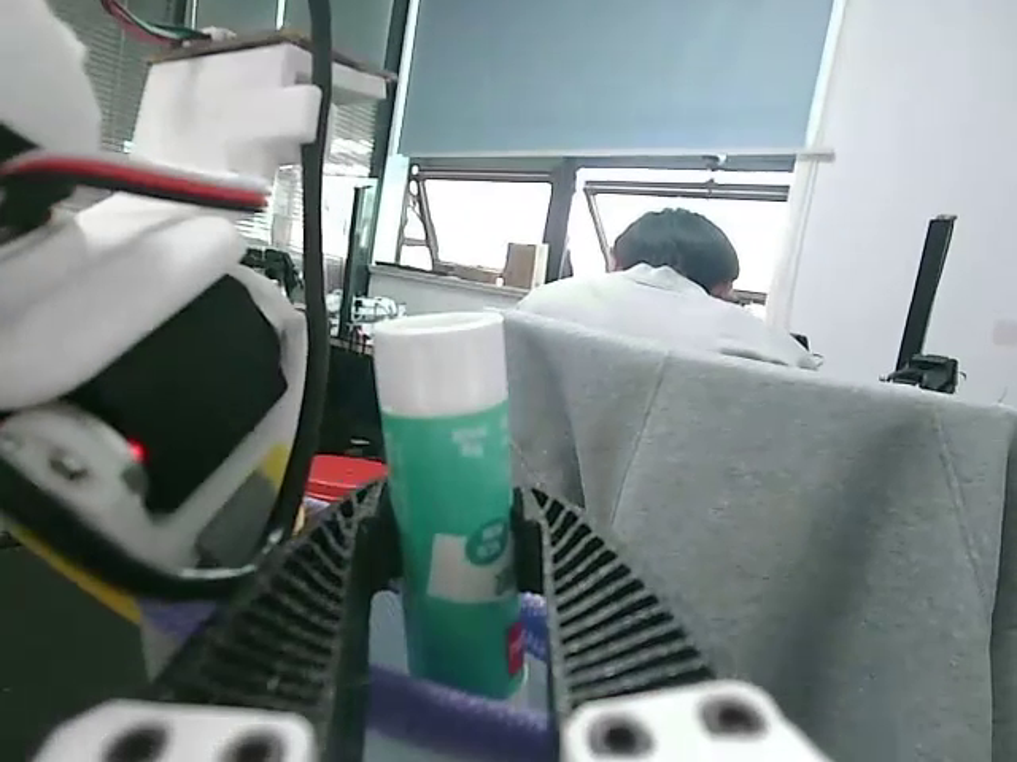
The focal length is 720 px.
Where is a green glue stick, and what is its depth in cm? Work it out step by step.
Pixel: (439, 364)
Edge pixels: (395, 510), (510, 503)
Span in pixels = √((510 − 395)² + (510 − 503)²) = 115 px
Actual span ≈ 2.0 cm
Distance from the camera = focal length × actual span / span in pixels = 720 × 2.0 / 115 = 12.5 cm
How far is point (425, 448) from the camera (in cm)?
11.8
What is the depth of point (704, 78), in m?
2.190
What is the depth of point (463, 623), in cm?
12.5
